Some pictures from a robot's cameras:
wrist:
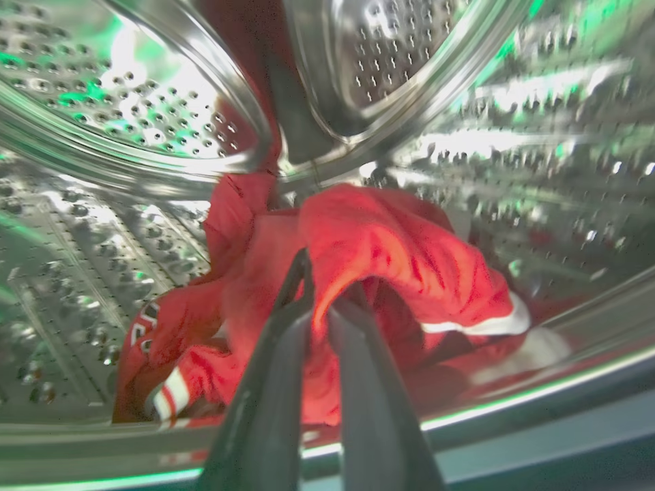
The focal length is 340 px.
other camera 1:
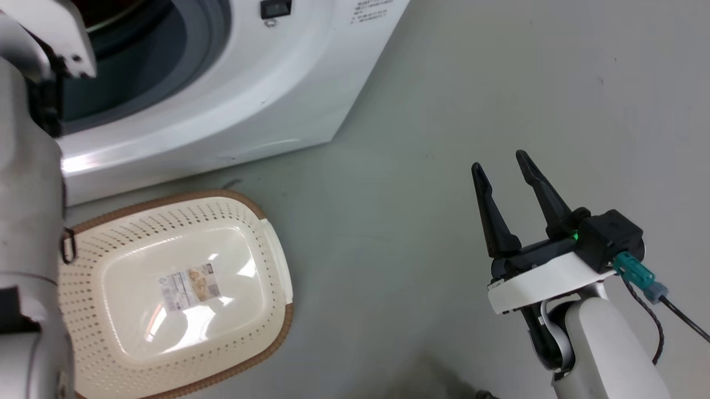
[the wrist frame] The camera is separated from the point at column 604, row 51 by 0.235 meters.
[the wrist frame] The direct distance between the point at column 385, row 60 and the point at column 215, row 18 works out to 0.162 meters.
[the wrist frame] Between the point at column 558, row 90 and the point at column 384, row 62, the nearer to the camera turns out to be the point at column 558, row 90.
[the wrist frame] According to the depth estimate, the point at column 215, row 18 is 0.269 meters from the camera.
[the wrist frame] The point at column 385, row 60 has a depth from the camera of 0.330 meters.
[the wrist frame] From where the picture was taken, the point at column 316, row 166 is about 0.411 meters away.
